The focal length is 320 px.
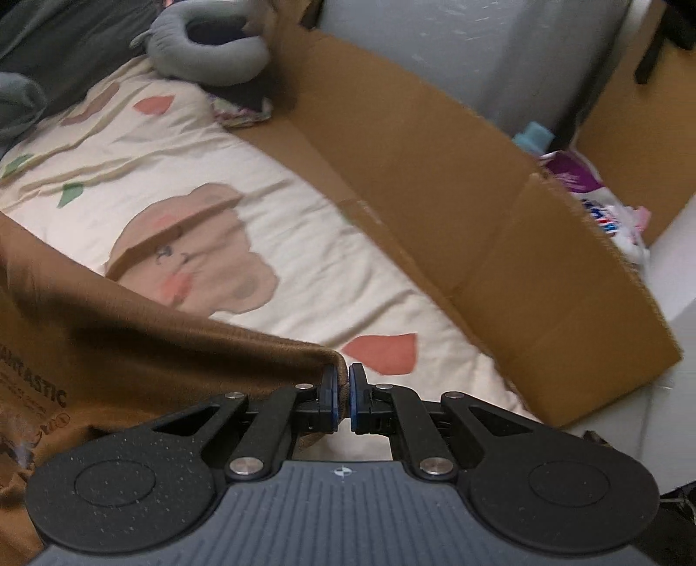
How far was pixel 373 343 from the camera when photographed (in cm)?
34.7

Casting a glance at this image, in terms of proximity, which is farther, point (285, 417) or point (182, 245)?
point (182, 245)

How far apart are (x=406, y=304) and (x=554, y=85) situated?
434 millimetres

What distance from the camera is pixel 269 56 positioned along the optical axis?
1.828 feet

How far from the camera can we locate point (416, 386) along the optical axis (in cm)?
32.9

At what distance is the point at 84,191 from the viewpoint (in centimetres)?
34.1

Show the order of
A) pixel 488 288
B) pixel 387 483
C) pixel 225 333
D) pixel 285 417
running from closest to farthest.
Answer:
pixel 387 483 → pixel 285 417 → pixel 225 333 → pixel 488 288

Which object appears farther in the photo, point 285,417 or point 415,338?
point 415,338

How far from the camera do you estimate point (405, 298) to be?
1.297 feet

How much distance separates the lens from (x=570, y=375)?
285 millimetres

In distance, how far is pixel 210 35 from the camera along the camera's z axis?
0.481 metres

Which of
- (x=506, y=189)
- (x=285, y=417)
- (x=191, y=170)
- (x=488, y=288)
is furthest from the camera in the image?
(x=191, y=170)

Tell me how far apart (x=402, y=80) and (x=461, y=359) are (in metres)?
0.380

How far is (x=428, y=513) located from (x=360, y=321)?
31.4 cm

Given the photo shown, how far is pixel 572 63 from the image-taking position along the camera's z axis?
12.87 inches

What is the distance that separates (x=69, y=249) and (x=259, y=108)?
18.25 inches

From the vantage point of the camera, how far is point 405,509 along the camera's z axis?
4.6 centimetres

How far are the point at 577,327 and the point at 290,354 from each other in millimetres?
292

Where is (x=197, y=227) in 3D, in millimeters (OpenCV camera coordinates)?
(-177, -85, 361)

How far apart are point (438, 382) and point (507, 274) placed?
144 mm

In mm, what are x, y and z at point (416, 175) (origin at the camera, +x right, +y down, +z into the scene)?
(97, -164, 409)

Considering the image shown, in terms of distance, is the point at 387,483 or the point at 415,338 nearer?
the point at 387,483

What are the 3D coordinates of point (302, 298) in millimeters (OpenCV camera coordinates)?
(-46, 1, 354)
